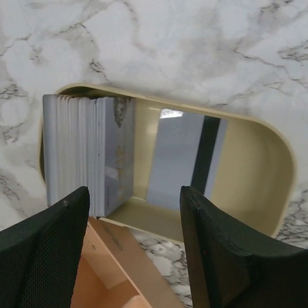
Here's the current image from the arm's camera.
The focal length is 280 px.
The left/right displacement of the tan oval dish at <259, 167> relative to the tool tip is 10 centimetres to the right.
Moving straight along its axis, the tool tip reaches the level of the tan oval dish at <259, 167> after 5 centimetres.
